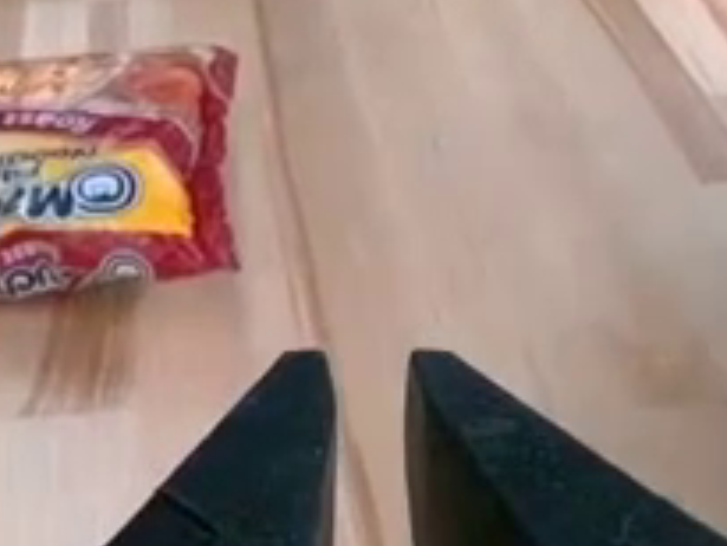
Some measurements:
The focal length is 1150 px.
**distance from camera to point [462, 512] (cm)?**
In camera coordinates, point [462, 512] has a depth of 8.4 cm.

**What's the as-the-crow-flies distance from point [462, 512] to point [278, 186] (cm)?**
Measured point to point, point [462, 512] and point [278, 186] are 32.1 cm apart.

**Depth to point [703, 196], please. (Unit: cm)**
From where the picture was taken, point [703, 196] is about 40.3 cm away.

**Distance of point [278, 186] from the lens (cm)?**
In this image, the depth of point [278, 186] is roughly 39.9 cm.

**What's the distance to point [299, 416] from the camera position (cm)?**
Looking through the camera, point [299, 416] is about 9.0 cm away.

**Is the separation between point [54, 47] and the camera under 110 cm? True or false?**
True

